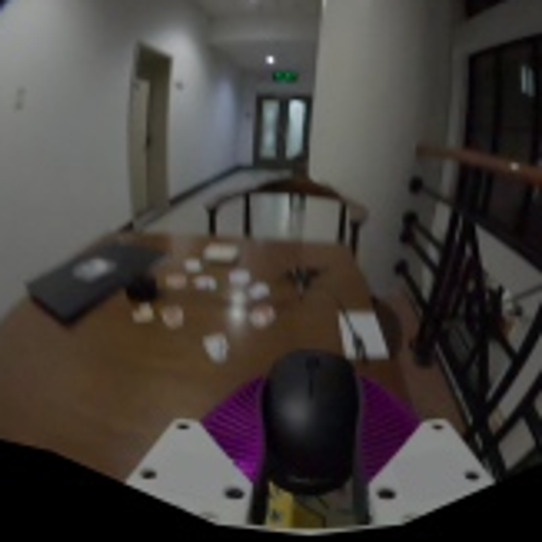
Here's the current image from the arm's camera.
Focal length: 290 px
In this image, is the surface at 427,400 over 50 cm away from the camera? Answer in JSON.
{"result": true}

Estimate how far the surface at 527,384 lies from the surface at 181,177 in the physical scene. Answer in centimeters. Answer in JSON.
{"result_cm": 481.8}

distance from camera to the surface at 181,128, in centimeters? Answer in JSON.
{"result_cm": 375.8}

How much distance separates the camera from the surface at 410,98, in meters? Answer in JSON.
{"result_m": 1.155}

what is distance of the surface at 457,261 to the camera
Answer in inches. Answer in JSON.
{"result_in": 36.2}

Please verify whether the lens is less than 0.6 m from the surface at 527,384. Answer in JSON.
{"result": false}

